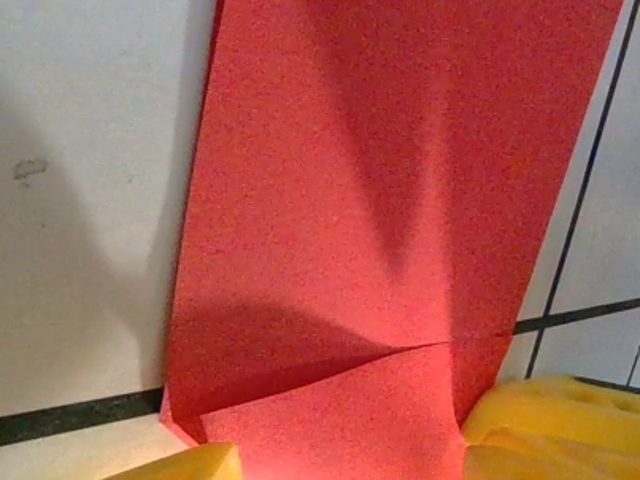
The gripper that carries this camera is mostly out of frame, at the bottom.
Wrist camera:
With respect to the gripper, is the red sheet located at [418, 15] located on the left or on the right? right
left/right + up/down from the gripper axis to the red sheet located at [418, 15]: 1.1 cm to the right; 6.0 cm up
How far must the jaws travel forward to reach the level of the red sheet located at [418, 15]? approx. 3.9 cm
